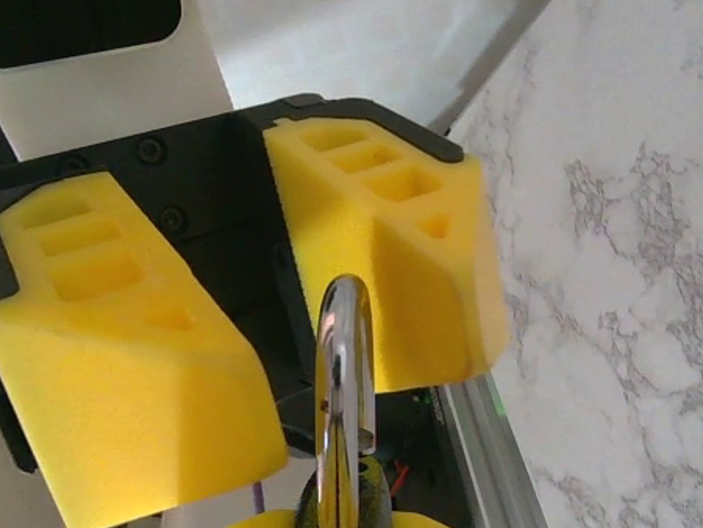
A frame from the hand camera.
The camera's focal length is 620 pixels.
How do pixel column 600, row 206 and pixel column 146, row 271 compare, which is closer to the camera?
[A] pixel column 146, row 271 [B] pixel column 600, row 206
Answer:
[A]
Depth estimate for pixel column 488, row 461, please.
[A] 36.3 centimeters [B] 16.7 centimeters [C] 7.7 centimeters
Answer:
[A]
Depth estimate for pixel column 531, row 122, please.
[A] 45.9 centimeters [B] 27.6 centimeters
Answer:
[A]
Give me the range from the camera to pixel column 519, row 185.
[A] 44.2 centimeters [B] 86.6 centimeters [C] 61.8 centimeters
Answer:
[A]
Judging from the image, how far is pixel column 333, row 456 from pixel column 17, row 299?
[A] 4.3 centimeters [B] 12.2 centimeters [C] 7.3 centimeters [D] 2.6 centimeters
Answer:
[A]
Compute the depth of pixel column 333, row 456 in camera coordinates.
[A] 3.4 centimeters [B] 6.8 centimeters
Answer:
[B]
Pixel column 17, row 299 — depth?
[A] 7.4 centimeters [B] 3.6 centimeters
Answer:
[A]
How far from pixel column 600, row 206 is pixel column 488, row 461?
[A] 8.3 centimeters [B] 16.4 centimeters [C] 4.2 centimeters
Answer:
[B]
